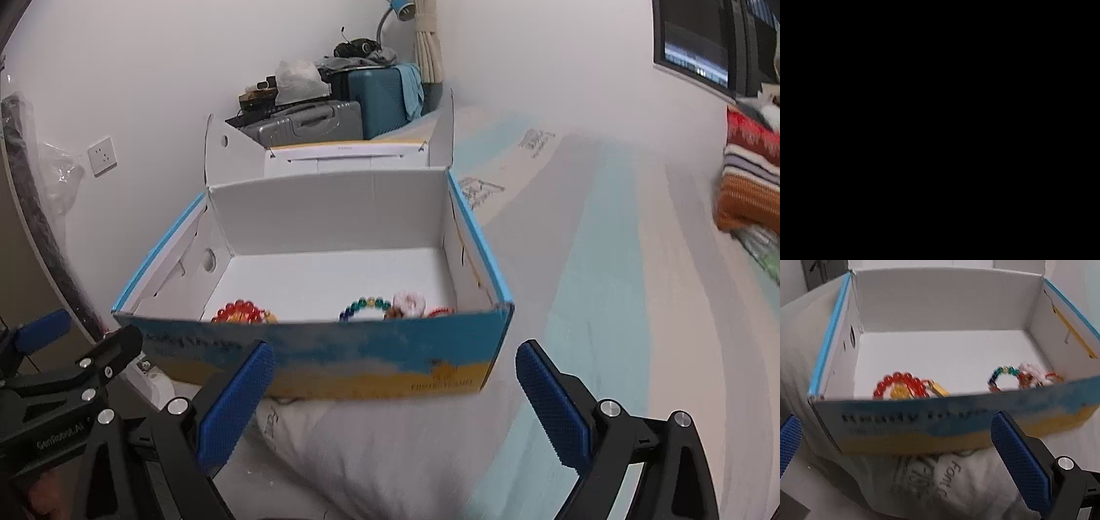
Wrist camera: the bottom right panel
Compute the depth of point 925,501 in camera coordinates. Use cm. 33.5cm
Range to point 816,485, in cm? 73.9cm
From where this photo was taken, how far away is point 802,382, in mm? 344mm
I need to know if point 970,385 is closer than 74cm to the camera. yep
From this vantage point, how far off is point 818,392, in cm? 17.2cm
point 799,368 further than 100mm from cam yep
